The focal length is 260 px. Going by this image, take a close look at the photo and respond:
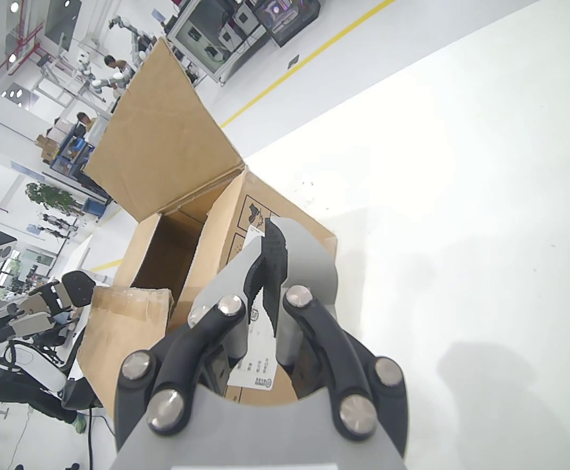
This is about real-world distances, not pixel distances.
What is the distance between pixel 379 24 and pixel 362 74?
43.1 centimetres

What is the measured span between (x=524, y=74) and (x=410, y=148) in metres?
0.130

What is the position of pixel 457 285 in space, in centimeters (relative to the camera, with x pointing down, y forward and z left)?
(4.4, 22.3, -14.9)

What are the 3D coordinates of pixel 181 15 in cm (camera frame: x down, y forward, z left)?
(-256.4, 279.5, 120.0)

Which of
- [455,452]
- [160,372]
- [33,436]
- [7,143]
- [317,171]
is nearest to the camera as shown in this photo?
[160,372]

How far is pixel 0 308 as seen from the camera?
0.964 ft

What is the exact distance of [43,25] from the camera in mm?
4439

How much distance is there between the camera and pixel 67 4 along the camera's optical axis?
4373 millimetres

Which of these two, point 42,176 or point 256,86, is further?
point 42,176

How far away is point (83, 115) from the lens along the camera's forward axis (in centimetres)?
476.3

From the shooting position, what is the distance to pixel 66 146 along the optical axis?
15.123 ft

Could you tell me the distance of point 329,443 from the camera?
0.171ft

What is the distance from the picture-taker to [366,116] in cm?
39.4

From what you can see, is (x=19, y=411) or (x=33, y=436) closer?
(x=33, y=436)

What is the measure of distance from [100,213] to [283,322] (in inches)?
257.16

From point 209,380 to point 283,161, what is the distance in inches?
18.31

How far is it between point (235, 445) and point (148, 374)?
0.030m

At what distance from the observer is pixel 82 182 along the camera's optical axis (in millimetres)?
4780

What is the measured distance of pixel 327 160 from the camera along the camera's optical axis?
41.1 centimetres

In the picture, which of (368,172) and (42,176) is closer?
(368,172)

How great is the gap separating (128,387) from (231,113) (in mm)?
3042

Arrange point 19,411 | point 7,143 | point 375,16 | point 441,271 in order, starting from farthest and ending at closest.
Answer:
1. point 7,143
2. point 19,411
3. point 375,16
4. point 441,271

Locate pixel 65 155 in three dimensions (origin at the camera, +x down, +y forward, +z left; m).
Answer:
(-1.562, 4.625, 4.322)
